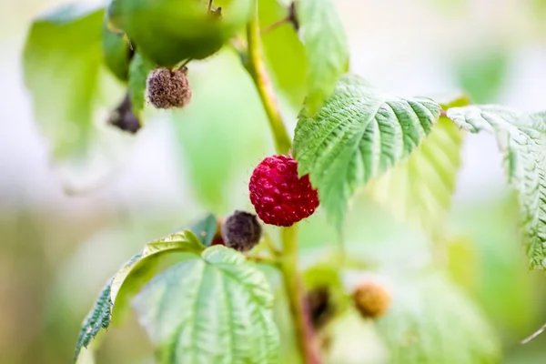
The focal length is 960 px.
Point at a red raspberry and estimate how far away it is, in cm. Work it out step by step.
Pixel: (281, 192)
Edges: (261, 161), (300, 219)
Apparent size = √((300 − 261)² + (219 − 161)²) = 70 px
True size ≈ 1.9 cm
Depth = focal length × true size ÷ apparent size = 960 × 1.9 ÷ 70 = 26.1 cm
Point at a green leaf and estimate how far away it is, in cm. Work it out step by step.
Pixel: (357, 138)
Edges: (300, 173), (426, 98)
Apparent size = √((426 − 300)² + (173 − 98)²) = 147 px
True size ≈ 3.6 cm
Depth = focal length × true size ÷ apparent size = 960 × 3.6 ÷ 147 = 23.5 cm
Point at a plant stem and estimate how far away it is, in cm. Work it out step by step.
Pixel: (266, 85)
Edges: (255, 5), (284, 153)
Apparent size = √((284 − 255)² + (153 − 5)²) = 151 px
True size ≈ 4.1 cm
Depth = focal length × true size ÷ apparent size = 960 × 4.1 ÷ 151 = 26.1 cm
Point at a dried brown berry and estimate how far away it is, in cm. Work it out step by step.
Pixel: (168, 88)
Edges: (147, 81), (190, 96)
Apparent size = √((190 − 147)² + (96 − 81)²) = 46 px
True size ≈ 1.2 cm
Depth = focal length × true size ÷ apparent size = 960 × 1.2 ÷ 46 = 25.0 cm
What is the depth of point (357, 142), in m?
0.235
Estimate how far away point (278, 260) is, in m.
0.282
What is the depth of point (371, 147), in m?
0.232
